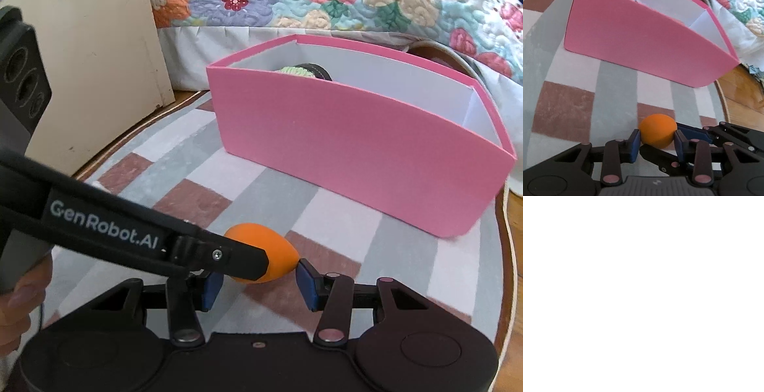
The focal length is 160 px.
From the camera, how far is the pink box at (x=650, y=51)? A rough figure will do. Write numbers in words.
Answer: Nine inches
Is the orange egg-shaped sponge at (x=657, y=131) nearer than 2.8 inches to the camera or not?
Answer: No
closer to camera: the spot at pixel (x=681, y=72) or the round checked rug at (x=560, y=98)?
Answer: The round checked rug at (x=560, y=98)
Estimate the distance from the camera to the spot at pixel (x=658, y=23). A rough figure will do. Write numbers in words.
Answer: Seven inches
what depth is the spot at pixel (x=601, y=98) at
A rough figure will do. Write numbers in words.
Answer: Eight inches
